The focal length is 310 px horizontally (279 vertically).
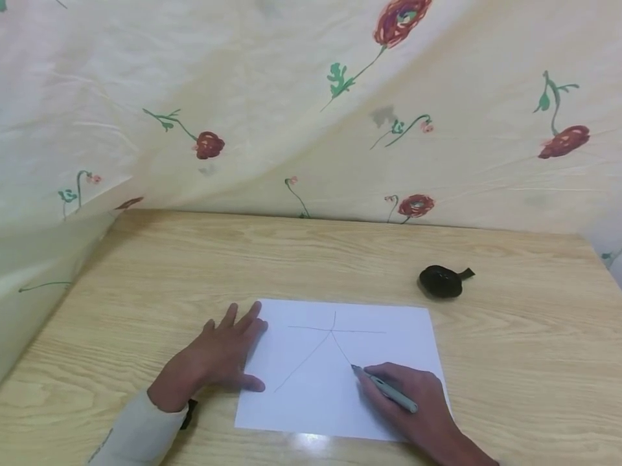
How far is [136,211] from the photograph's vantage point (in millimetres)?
707

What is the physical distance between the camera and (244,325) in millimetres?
474

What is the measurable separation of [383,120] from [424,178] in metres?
0.157

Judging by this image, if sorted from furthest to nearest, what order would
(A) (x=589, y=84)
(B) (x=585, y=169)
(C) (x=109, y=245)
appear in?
(C) (x=109, y=245) → (B) (x=585, y=169) → (A) (x=589, y=84)

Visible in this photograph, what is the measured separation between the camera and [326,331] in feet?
1.674

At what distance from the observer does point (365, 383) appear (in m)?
0.420

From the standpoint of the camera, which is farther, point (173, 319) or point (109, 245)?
point (109, 245)

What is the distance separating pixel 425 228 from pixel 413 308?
21.4 cm

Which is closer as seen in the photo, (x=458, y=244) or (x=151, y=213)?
(x=458, y=244)

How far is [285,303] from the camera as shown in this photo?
1.795 feet

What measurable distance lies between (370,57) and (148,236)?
56.3 centimetres

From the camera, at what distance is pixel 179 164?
0.593 m

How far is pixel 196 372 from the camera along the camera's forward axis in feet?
1.176

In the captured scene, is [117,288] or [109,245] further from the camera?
[109,245]

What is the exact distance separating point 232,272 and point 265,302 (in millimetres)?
98

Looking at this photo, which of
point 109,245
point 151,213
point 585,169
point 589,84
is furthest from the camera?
point 151,213

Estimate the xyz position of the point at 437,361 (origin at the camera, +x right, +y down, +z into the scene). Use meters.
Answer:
(0.192, 0.218, 0.478)

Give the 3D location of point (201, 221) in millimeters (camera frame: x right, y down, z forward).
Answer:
(-250, -30, 689)

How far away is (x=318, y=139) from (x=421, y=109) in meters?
0.173

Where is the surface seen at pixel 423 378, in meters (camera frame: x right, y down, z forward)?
(0.138, 0.200, 0.385)

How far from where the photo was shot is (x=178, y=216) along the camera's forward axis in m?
0.704

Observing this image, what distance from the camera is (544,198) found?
23.12 inches

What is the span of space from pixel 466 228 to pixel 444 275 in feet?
0.535
